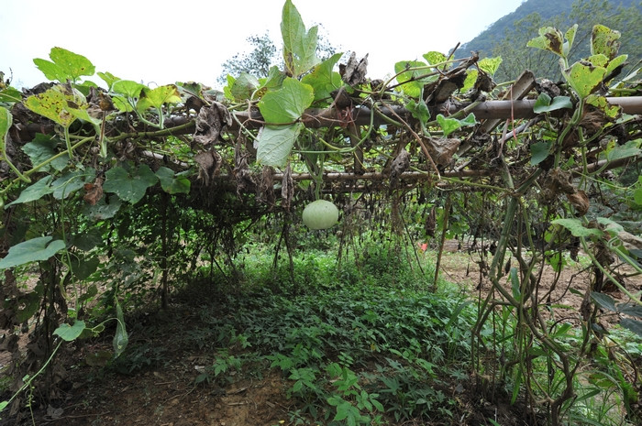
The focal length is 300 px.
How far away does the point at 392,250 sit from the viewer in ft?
15.3

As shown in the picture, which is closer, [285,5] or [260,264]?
[285,5]

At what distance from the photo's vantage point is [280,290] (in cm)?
340

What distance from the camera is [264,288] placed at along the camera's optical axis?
3357mm

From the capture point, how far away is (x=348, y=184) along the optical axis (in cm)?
243

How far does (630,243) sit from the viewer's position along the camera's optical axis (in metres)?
0.64

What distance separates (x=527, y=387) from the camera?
4.20ft

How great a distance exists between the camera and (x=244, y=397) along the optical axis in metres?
1.72

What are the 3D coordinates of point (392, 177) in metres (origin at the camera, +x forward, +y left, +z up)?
(0.85, -0.20, 0.10)

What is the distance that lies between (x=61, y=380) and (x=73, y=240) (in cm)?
110

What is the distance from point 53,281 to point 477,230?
243 centimetres

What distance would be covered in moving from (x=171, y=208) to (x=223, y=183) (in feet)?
2.29

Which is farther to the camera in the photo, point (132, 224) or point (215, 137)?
point (132, 224)

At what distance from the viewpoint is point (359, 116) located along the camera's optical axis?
0.82 metres

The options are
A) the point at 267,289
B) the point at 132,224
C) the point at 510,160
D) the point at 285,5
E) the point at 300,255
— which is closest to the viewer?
the point at 285,5

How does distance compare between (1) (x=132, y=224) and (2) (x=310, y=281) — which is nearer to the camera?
(1) (x=132, y=224)

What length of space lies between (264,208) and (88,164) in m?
1.87

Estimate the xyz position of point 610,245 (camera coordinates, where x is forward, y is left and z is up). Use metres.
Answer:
(0.66, -0.63, -0.07)

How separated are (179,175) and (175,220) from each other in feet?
5.56

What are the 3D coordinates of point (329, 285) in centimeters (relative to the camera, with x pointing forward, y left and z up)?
(360, -10, -86)

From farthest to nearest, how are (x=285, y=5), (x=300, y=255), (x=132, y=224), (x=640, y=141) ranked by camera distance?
(x=300, y=255), (x=132, y=224), (x=640, y=141), (x=285, y=5)

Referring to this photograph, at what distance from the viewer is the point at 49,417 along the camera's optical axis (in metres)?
1.55

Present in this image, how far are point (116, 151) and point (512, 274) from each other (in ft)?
5.05
